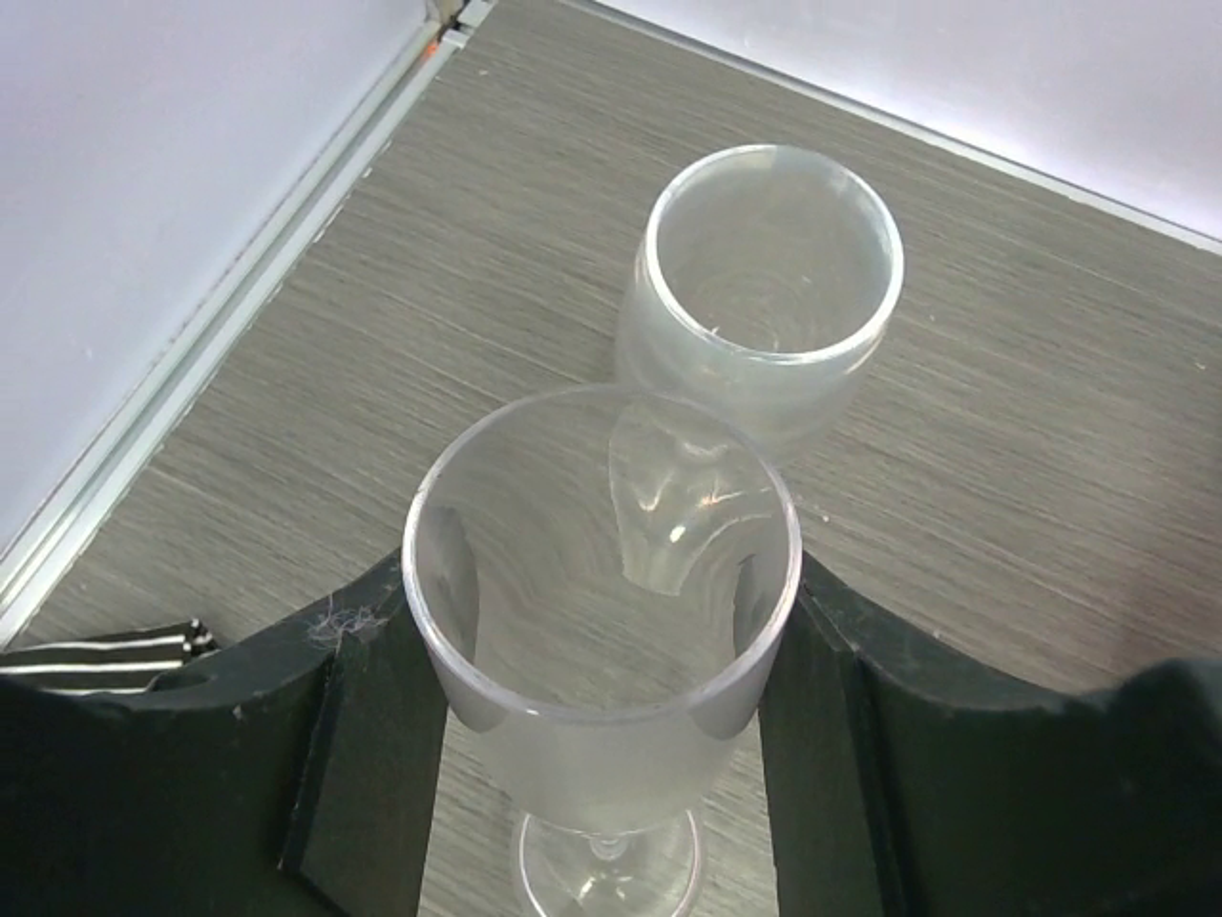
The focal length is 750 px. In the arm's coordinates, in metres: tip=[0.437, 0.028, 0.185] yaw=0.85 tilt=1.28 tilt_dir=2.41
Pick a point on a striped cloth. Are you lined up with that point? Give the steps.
Striped cloth: at (121, 663)
Going straight down, the gripper lands at: (584, 664)
Error right in the image ≈ -0.178 m
Error up in the image ≈ -0.005 m
Image right, in the arm's axes = (cos(yaw), sin(yaw)) = (cos(0.85), sin(0.85)) = (0.660, 0.751)
Image up, in the arm's axes = (-sin(yaw), cos(yaw)) = (-0.751, 0.660)
Move = error right * image right + error up * image up = -0.178 * (0.660, 0.751) + (-0.005) * (-0.751, 0.660) = (-0.114, -0.137) m
New position = tip + move = (0.437, 0.028) + (-0.114, -0.137) = (0.323, -0.109) m
Length of the move = sqrt((-0.114)^2 + (-0.137)^2) = 0.178 m
Lined up (within 0.02 m)? 0.178 >= 0.02, so no
